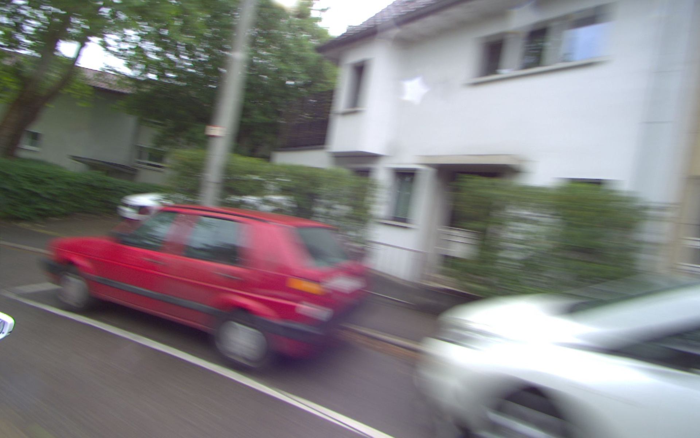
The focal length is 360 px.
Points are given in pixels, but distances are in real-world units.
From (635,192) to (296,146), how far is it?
10.7 metres

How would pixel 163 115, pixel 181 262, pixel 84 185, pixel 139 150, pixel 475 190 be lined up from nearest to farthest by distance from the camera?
pixel 181 262
pixel 475 190
pixel 84 185
pixel 163 115
pixel 139 150

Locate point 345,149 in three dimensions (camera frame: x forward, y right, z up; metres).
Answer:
(10.40, -0.19, 2.20)

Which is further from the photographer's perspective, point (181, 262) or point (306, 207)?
point (306, 207)

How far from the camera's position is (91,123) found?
72.1 ft

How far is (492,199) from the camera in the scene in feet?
17.3

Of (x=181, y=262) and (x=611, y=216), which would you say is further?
(x=611, y=216)

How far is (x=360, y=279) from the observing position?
4.06 m

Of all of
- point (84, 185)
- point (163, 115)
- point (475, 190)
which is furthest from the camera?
point (163, 115)

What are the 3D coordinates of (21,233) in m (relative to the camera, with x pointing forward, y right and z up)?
(8.97, -8.23, -0.10)

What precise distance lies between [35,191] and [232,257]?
969 cm

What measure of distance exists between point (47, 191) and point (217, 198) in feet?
23.1

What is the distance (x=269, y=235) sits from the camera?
3364 millimetres

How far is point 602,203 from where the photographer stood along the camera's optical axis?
474 centimetres

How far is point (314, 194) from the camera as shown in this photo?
661 centimetres

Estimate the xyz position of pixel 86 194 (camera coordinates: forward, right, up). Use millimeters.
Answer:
(11684, -8591, 1076)

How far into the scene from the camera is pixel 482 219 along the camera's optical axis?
5960 mm

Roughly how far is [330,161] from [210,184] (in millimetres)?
5137

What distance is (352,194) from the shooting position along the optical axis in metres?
7.00

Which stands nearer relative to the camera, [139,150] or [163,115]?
[163,115]

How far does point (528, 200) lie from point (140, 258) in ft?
16.2

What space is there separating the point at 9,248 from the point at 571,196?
10.2m

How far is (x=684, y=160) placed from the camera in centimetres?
542
